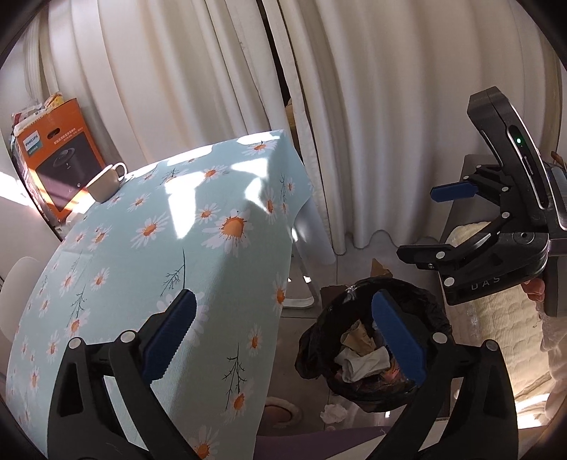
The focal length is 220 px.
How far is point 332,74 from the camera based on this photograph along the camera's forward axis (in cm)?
55.7

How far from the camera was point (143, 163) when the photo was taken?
92.1 centimetres

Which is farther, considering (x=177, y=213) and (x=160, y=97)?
(x=160, y=97)

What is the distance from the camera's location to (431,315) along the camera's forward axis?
29.9 centimetres

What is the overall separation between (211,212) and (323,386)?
2.405 feet

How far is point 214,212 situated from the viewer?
9.57 inches

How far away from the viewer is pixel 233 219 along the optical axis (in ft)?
0.728

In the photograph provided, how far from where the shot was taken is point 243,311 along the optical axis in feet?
0.673

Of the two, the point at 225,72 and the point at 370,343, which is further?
the point at 225,72

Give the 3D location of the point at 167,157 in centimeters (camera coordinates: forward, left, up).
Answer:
(87.2, 53.8, 34.1)

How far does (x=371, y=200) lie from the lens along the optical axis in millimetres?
901

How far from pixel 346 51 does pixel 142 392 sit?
0.768 m

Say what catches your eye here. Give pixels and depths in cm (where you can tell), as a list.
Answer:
- cream cup [106, 182]: 41.6 cm
- light blue daisy tablecloth [149, 226]: 26.1 cm
- cushioned seat [496, 318]
- crumpled white tissue [333, 412]: 52.7 cm

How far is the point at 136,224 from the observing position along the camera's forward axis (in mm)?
280

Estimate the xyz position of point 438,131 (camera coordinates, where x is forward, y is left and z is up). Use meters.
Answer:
(0.596, -0.581, 0.369)

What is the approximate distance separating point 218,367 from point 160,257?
0.420ft

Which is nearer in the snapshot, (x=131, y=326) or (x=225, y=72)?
(x=131, y=326)

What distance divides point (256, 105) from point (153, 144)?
1.769 ft
